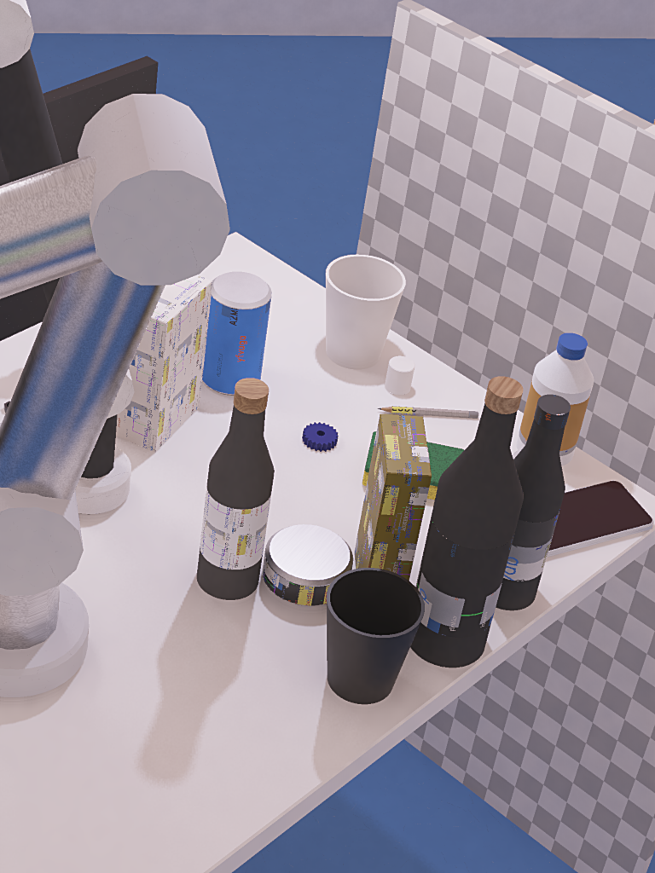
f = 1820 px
Looking at this photo, what's the depth of the bottle at pixel <237, 500>? Tell me briefly. Around 1.64 m.
Next, the distance between the spot at <124, 455> and the box at pixel <168, 366>. Tell me briefly. About 0.10 m.
The box at pixel <168, 366> or the spot at <349, 119>: which one is farther away from the camera? Tell me briefly. The farther one is the spot at <349, 119>.
What depth would a depth sensor at the camera report for the gear at pixel <320, 436>? Tell me briefly. Looks like 1.91 m.
What distance is the cylinder at pixel <399, 375> from the camera at? Tell me briefly. About 1.98 m.
Please give distance of the cylinder at pixel <399, 375> from the gear at pixel <320, 436>. Tell me briefly. My estimate is 0.13 m.
